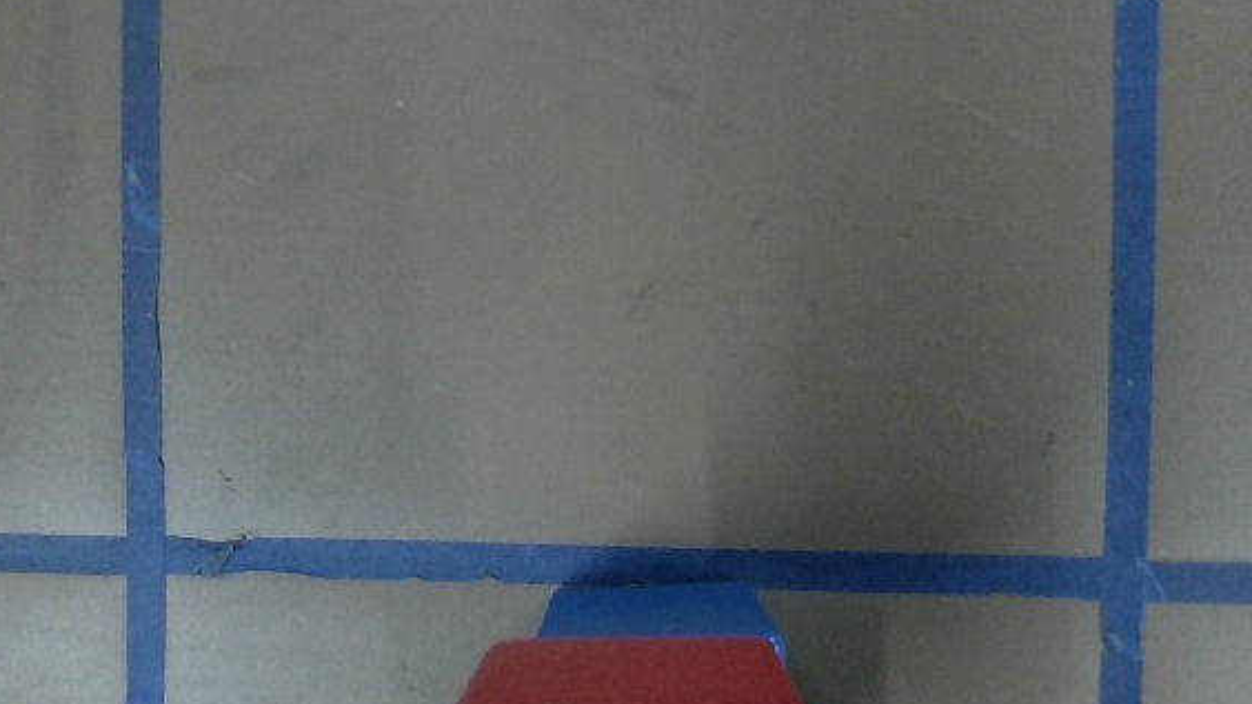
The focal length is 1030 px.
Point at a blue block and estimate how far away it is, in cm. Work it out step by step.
Location: (647, 607)
Edges: (552, 601), (773, 623)
Span in the image = sqrt((773 - 552)^2 + (623 - 601)^2) = 222 px
True span ≈ 5.2 cm
Distance from the camera = focal length * true span / span in the image = 1030 * 5.2 / 222 = 24.1 cm
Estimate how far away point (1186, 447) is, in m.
0.24
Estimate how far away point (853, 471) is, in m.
0.25
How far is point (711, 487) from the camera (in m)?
0.25
